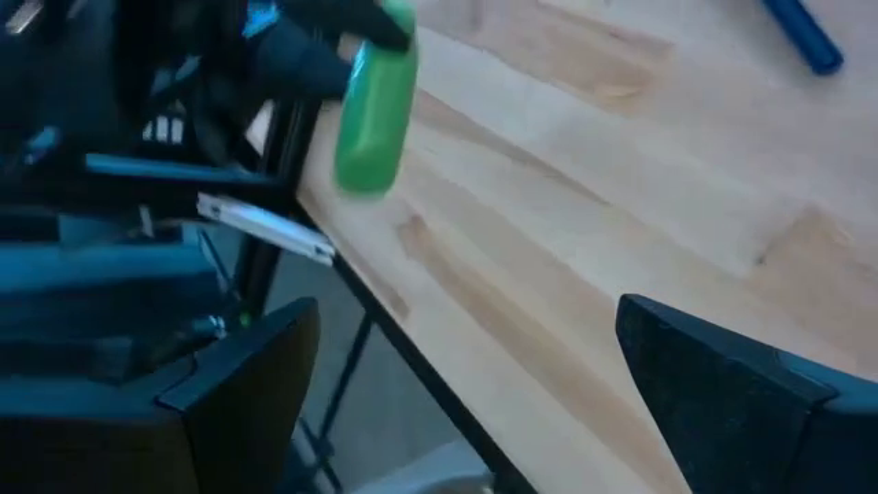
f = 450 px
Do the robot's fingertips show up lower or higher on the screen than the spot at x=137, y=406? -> The robot's fingertips are higher in the image.
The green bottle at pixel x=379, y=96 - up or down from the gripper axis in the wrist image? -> Up.
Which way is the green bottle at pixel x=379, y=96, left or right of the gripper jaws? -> Going by the photo, left.
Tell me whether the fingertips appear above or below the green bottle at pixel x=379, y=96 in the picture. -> In the picture, the fingertips are below the green bottle at pixel x=379, y=96.
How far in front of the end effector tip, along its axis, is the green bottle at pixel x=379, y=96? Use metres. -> 0.093m in the pointing direction.
